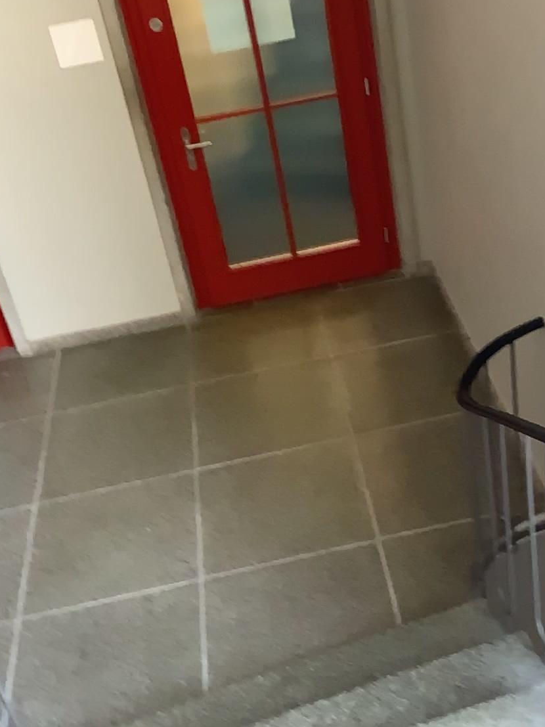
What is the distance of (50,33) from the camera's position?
16.2 ft

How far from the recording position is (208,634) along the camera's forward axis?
156 inches

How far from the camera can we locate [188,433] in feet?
16.5

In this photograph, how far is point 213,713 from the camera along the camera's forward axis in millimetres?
3502

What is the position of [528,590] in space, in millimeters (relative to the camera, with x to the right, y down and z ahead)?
(860, 761, 3491)

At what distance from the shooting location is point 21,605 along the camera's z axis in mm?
4251

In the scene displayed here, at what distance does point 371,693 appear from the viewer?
3.25m

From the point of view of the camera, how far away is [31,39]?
495 centimetres

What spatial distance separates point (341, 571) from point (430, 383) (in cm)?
119

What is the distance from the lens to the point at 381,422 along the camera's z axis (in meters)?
4.80

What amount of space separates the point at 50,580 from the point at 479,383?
195 centimetres

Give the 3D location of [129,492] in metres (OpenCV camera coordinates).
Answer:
(-0.63, 0.57, 4.73)

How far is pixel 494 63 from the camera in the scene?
3.53m

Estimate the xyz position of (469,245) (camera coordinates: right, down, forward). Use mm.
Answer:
(855, -511, 4477)
